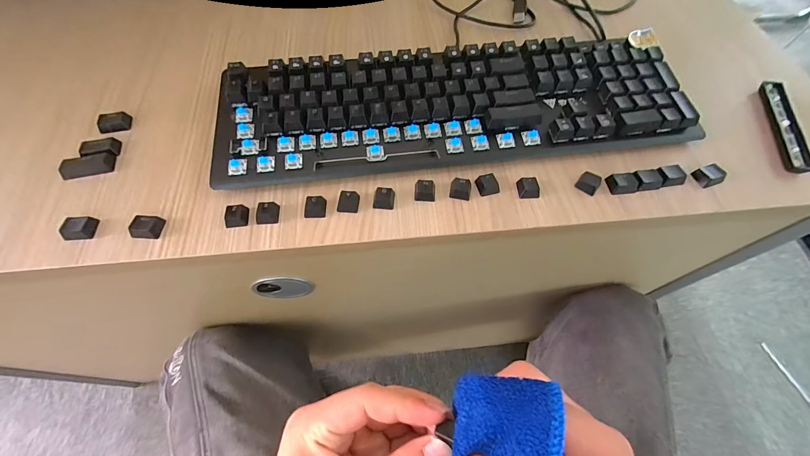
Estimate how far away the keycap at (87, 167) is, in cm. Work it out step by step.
Endpoints: (58, 171), (116, 160)
Real size ≈ 5.3 cm
Apparent size = √((116 − 58)² + (171 − 160)²) = 59 px
Focal length ≈ 340 px
Depth = focal length × real size ÷ apparent size = 340 × 5.3 ÷ 59 = 30.5 cm
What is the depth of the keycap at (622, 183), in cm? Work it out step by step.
Endpoints: (606, 185), (638, 182)
Real size ≈ 2.8 cm
Apparent size = √((638 − 606)² + (185 − 182)²) = 32 px
Depth = focal length × real size ÷ apparent size = 340 × 2.8 ÷ 32 = 29.7 cm
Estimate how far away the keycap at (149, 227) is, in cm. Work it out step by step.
Endpoints: (128, 226), (164, 228)
Real size ≈ 2.9 cm
Apparent size = √((164 − 128)² + (228 − 226)²) = 36 px
Depth = focal length × real size ÷ apparent size = 340 × 2.9 ÷ 36 = 27.4 cm
